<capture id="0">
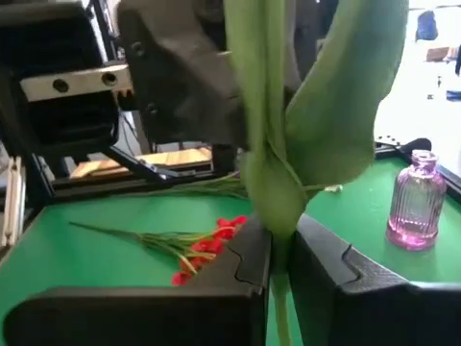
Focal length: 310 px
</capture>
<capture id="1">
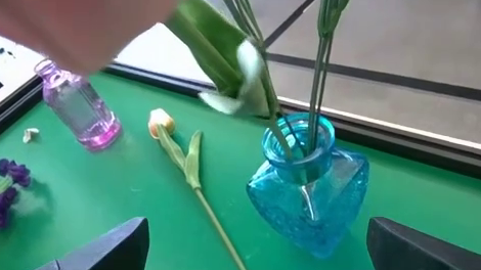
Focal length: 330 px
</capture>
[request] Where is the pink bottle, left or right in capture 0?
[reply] right
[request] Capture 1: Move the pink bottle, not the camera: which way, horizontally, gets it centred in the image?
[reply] right
